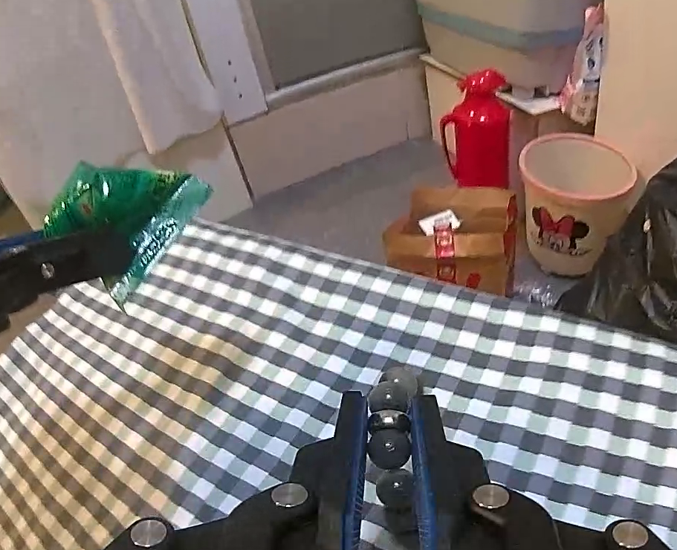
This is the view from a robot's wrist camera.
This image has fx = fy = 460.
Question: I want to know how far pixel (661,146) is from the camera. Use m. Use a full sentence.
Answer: The distance from the camera to pixel (661,146) comes out to 0.659 m.

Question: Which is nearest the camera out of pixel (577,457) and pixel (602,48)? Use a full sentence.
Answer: Out of pixel (577,457) and pixel (602,48), closest to the camera is pixel (577,457).

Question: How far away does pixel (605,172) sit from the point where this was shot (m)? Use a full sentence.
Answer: From where the picture was taken, pixel (605,172) is about 0.786 m away.

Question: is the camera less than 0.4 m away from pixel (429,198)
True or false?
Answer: False.

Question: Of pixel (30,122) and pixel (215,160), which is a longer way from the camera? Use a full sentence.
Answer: Between pixel (215,160) and pixel (30,122), the one that lies farther from the camera is pixel (215,160).

